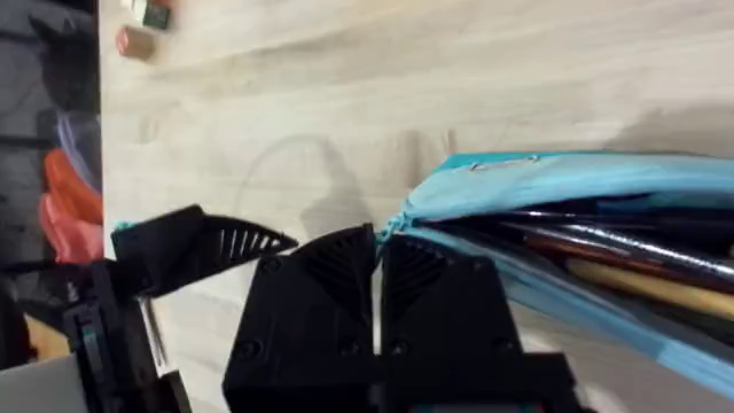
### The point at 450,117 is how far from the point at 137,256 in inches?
8.9 inches

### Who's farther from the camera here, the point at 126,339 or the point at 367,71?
the point at 367,71

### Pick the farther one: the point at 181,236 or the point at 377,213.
the point at 377,213

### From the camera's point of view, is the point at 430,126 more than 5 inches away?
yes

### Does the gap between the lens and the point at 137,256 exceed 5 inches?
yes

